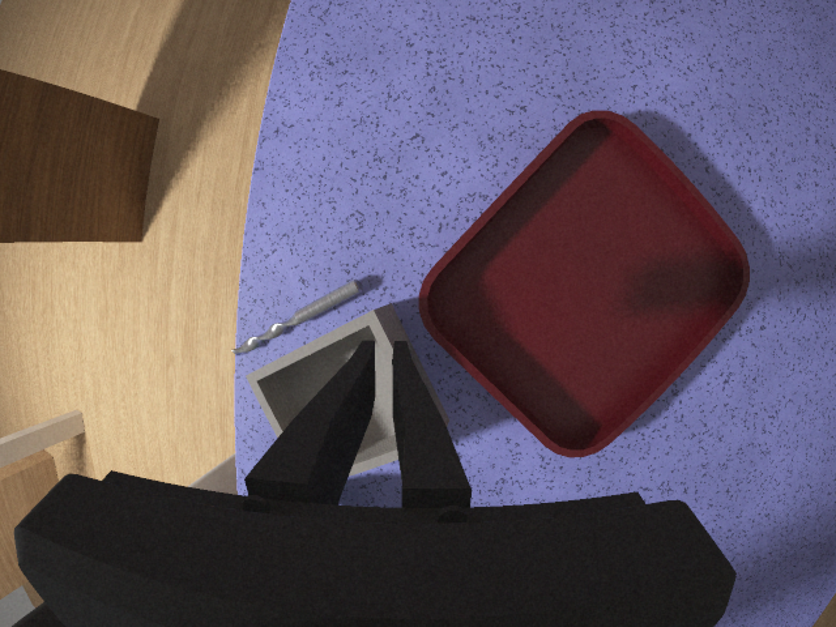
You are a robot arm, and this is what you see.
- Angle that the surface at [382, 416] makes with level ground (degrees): 0
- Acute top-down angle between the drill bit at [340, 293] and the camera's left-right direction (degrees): 27
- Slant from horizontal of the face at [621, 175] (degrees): 0
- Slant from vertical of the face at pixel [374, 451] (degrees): 1
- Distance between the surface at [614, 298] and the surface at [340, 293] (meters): 0.140
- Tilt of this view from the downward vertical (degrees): 13
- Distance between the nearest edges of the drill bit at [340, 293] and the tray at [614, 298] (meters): 0.033
